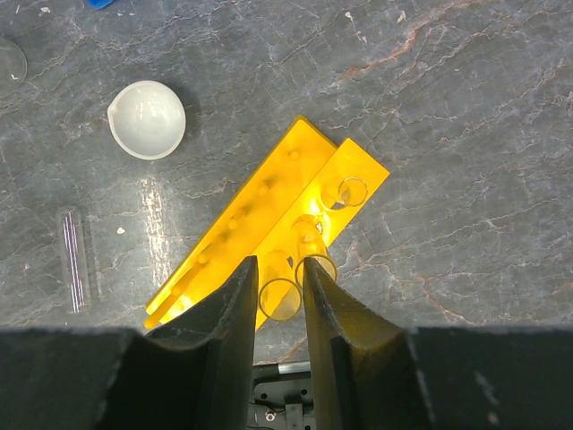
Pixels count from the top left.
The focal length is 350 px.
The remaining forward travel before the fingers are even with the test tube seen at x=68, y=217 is thirteen centimetres.
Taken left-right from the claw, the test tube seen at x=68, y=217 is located twenty centimetres to the left.
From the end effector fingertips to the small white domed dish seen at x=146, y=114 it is twenty-two centimetres.
